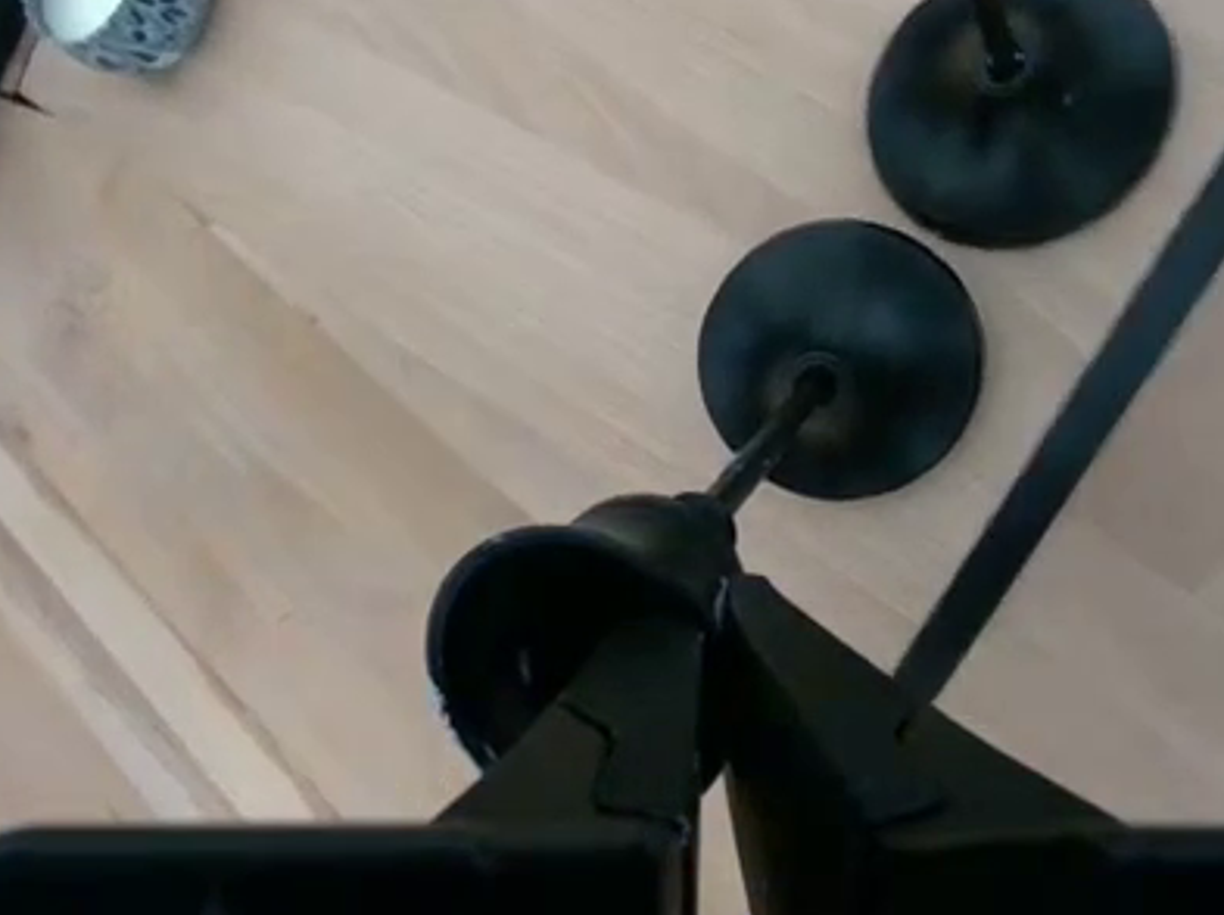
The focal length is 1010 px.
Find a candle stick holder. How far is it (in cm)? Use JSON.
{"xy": [1020, 113], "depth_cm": 22.2}
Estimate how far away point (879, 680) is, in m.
0.079
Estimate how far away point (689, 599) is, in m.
0.096
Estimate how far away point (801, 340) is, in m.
0.238
